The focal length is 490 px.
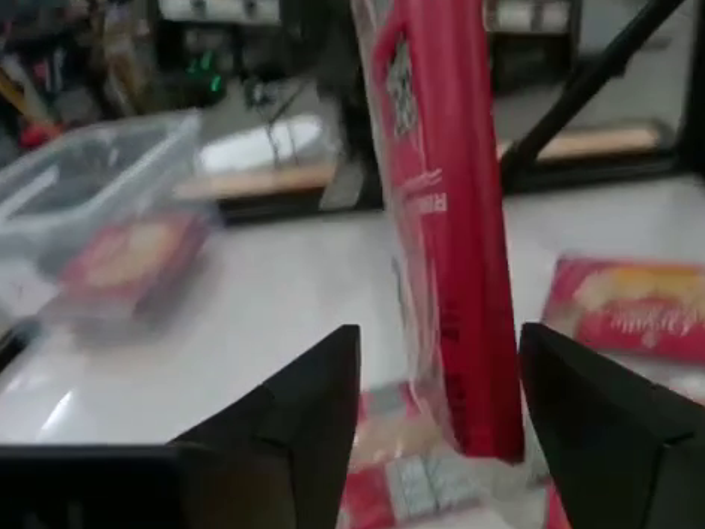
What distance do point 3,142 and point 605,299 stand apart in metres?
4.78

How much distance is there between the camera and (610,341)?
0.33m

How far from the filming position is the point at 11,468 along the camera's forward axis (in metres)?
0.04

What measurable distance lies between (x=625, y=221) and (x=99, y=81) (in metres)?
4.33

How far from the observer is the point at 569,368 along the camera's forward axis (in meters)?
0.08

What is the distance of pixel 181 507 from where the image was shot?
1.48 inches

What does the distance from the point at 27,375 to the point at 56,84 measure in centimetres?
415.0

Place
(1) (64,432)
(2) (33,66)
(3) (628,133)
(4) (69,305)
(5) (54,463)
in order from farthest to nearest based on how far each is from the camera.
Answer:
(2) (33,66), (3) (628,133), (4) (69,305), (1) (64,432), (5) (54,463)

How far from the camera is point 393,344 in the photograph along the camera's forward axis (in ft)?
1.32

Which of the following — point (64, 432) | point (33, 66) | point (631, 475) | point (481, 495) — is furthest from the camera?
point (33, 66)

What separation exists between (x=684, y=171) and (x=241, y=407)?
0.59 m

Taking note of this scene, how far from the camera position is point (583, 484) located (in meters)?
0.07

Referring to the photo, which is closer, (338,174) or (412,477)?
(412,477)

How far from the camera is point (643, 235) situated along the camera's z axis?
1.444ft

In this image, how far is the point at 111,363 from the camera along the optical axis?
47.1cm

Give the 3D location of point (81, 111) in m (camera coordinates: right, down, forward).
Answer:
(-2.011, -1.142, 3.798)

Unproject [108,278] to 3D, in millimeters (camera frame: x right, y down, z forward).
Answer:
(-218, 13, 456)

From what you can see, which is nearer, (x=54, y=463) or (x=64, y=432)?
(x=54, y=463)

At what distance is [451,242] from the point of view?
8.6 centimetres

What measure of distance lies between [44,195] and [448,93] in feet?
1.98

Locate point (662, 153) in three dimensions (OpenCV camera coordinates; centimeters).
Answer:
(36.6, -13.2, 53.8)

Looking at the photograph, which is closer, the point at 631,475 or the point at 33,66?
the point at 631,475

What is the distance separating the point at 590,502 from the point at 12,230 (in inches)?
17.70
